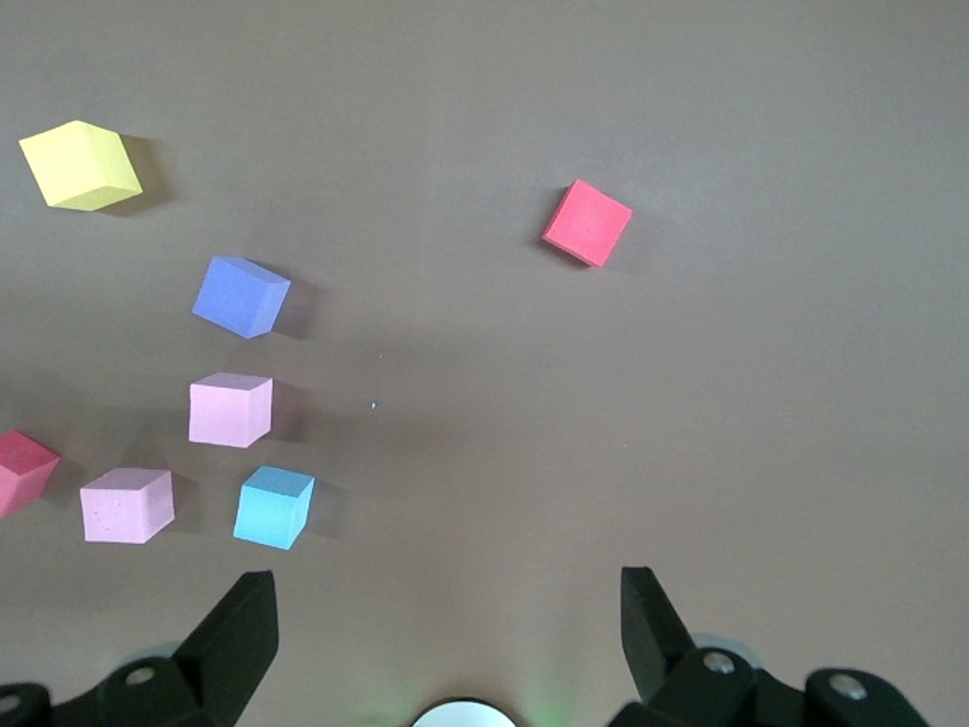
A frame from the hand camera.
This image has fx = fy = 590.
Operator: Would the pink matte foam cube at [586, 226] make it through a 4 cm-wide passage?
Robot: no
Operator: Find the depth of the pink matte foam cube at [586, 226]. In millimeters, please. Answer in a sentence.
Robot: The pink matte foam cube at [586, 226] sits 543 mm from the camera.
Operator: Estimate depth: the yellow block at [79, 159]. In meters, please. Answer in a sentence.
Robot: The depth of the yellow block at [79, 159] is 0.539 m.
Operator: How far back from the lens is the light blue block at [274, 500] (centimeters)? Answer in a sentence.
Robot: The depth of the light blue block at [274, 500] is 59.9 cm.
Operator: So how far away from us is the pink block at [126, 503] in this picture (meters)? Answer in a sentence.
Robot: The range from the camera to the pink block at [126, 503] is 0.596 m.
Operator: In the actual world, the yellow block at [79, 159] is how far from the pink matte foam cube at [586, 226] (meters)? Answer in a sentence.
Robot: The pink matte foam cube at [586, 226] lies at a distance from the yellow block at [79, 159] of about 0.475 m.
